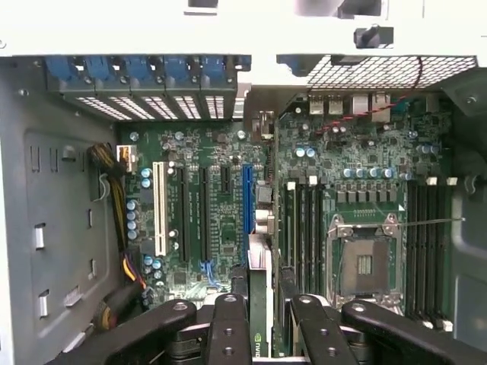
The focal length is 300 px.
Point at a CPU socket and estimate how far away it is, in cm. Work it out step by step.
Pixel: (365, 261)
Edges: (326, 261), (401, 260)
Apparent span = √((401 - 326)² + (261 - 260)²) = 75 px
True span ≈ 7.7 cm
Distance = focal length · true span / apparent span = 300 · 7.7 / 75 = 30.8 cm
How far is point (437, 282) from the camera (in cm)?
29.9
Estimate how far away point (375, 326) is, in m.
0.091
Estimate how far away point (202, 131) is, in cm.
28.2
